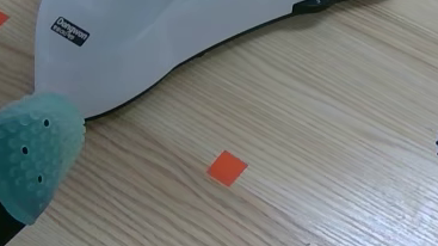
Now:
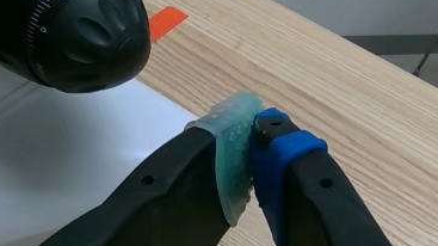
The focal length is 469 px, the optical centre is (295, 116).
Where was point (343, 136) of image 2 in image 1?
out of view
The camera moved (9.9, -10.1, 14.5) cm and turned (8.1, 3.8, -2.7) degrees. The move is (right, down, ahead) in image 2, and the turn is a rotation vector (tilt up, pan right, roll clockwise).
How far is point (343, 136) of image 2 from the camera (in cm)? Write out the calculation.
Same point in image 1: out of view, so can't triangulate
Depth: about 32.5 cm
